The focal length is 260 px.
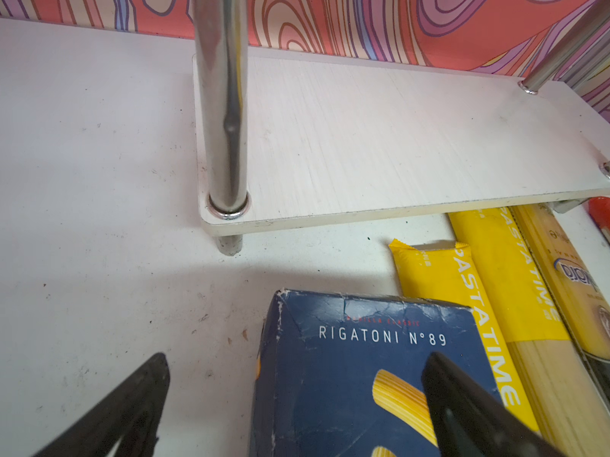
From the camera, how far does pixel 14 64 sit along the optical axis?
0.28 meters

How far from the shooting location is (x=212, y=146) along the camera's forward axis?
0.13 meters

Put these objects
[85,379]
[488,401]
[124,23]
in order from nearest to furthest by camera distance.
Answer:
[488,401] < [85,379] < [124,23]

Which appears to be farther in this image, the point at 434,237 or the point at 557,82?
the point at 557,82

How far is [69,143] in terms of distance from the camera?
0.25 m

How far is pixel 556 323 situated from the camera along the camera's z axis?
0.25m

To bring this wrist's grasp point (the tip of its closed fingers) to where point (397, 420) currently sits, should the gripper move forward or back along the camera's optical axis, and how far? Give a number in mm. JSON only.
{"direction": "forward", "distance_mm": 48}

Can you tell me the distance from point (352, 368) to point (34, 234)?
0.868 feet

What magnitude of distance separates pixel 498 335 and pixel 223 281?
24.1 cm

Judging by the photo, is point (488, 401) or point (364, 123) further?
point (364, 123)

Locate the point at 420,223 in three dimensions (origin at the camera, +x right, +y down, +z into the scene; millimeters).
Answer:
(135, -6, 307)

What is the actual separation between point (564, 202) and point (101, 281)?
54.8cm

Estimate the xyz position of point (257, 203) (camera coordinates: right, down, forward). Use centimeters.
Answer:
(-3.6, -1.8, 18.8)

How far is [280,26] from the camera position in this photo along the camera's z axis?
431 mm

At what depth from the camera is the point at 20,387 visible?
0.16 m

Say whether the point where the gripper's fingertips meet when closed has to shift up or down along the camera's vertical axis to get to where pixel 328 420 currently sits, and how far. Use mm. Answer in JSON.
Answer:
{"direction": "down", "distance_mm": 42}

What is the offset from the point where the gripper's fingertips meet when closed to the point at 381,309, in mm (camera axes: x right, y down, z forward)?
(53, -1, 73)

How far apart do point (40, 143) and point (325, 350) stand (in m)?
0.32

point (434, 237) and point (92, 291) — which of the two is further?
point (434, 237)

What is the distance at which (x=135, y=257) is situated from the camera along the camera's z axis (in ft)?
0.70

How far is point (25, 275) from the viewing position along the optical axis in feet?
0.61

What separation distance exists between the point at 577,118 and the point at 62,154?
0.87 meters

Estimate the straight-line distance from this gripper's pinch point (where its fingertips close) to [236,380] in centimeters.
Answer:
11.8

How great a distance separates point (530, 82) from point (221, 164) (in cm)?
48.6

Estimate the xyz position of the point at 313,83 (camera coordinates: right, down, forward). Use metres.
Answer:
(0.009, -0.150, 0.279)

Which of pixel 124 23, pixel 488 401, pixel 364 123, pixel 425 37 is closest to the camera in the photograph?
pixel 488 401

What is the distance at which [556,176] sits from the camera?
11.76 inches
